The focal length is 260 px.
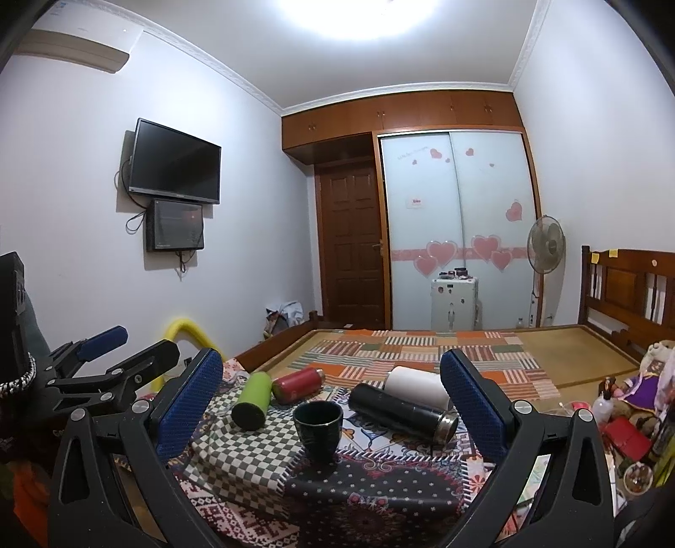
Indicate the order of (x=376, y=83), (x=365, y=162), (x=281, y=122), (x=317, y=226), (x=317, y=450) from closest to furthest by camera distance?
(x=317, y=450) → (x=376, y=83) → (x=281, y=122) → (x=365, y=162) → (x=317, y=226)

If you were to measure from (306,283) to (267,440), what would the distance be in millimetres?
2751

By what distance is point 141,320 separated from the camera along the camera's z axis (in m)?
1.130

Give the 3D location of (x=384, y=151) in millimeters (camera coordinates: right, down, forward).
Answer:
(529, -1231, 2260)

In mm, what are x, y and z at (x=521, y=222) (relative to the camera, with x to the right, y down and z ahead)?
(1734, -518, 1854)

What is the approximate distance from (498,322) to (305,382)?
218.1 centimetres

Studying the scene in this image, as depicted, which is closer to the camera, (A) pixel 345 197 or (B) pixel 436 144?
(B) pixel 436 144

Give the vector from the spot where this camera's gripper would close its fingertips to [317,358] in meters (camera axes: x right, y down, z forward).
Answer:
(-0.061, 0.357, 1.126)

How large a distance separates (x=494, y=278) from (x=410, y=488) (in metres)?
2.246

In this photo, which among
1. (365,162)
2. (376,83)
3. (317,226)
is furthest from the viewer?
(317,226)

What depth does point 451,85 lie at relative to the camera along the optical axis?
6.006 ft

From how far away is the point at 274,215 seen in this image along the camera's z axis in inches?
97.30

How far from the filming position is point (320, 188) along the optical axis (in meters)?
3.164

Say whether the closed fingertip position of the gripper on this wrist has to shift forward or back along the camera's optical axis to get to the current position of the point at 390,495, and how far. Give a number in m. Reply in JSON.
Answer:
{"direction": "forward", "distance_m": 0.120}

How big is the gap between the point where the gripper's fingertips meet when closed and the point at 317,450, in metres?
0.293

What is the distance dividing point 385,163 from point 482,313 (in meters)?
1.671

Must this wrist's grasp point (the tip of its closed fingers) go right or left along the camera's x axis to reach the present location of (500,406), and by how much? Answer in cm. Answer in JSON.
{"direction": "right", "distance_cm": 5.8}

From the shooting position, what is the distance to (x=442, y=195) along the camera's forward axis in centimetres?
212.5

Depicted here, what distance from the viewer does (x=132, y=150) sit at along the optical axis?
0.984 m

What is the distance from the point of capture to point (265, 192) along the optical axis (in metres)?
2.313

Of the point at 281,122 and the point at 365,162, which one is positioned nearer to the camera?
the point at 281,122

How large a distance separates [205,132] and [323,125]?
1320 mm

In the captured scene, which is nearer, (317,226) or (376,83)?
(376,83)

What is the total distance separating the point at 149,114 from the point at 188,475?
5.704ft

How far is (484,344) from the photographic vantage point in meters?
1.178

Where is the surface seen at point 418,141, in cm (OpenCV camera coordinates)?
(84.1, -131.3, 212.3)

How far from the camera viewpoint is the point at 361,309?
3.117 meters
